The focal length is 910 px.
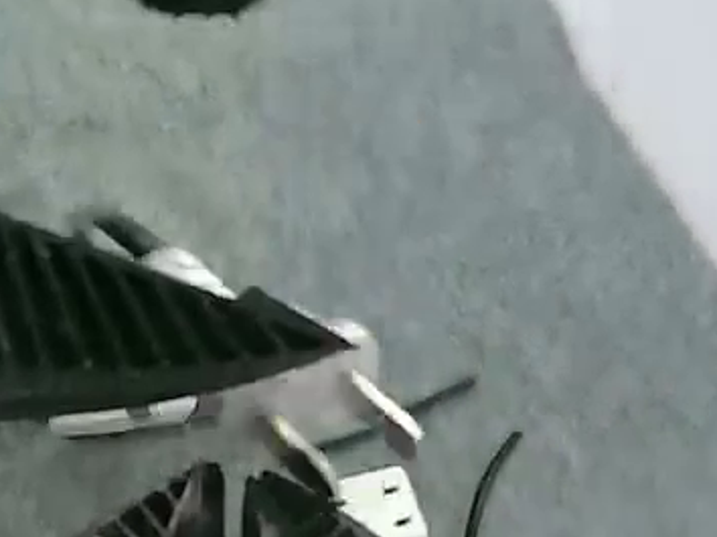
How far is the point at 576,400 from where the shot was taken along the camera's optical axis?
1.376 ft

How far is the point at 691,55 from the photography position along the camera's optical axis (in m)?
0.496

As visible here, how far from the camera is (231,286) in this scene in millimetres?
368

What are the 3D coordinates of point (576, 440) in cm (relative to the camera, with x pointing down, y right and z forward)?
(7.7, 9.6, 40.8)

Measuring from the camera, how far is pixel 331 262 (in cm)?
39.6

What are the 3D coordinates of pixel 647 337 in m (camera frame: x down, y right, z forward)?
(0.034, 0.143, 0.461)

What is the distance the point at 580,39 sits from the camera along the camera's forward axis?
54.4cm

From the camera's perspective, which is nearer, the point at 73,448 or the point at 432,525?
the point at 73,448

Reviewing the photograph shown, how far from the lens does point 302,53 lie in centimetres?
45.1

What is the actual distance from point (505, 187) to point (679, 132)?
4.46 inches

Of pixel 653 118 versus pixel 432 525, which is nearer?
pixel 432 525

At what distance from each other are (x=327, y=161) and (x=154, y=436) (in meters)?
0.161

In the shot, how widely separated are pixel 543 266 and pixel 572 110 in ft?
0.377

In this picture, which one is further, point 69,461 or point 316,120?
point 316,120

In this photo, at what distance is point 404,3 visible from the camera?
0.503 m

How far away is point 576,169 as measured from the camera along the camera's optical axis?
499 millimetres

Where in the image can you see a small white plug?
(339, 420)

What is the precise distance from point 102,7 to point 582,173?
0.852ft
